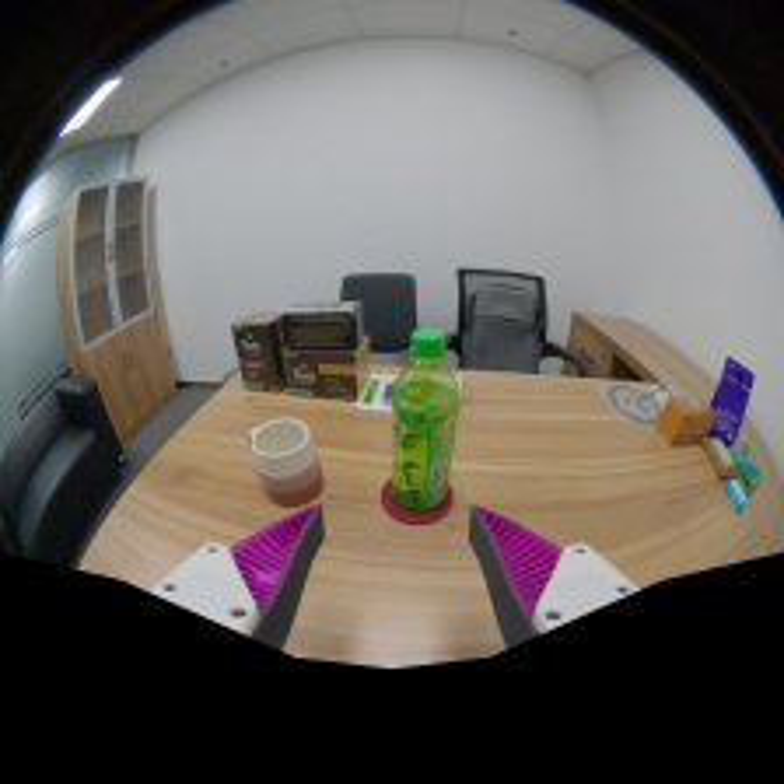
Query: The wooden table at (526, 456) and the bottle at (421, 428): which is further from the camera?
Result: wooden table
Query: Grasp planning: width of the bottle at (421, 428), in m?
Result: 0.058
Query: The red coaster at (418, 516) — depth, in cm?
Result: 32.7
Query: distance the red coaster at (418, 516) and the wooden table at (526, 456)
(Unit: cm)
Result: 19.2
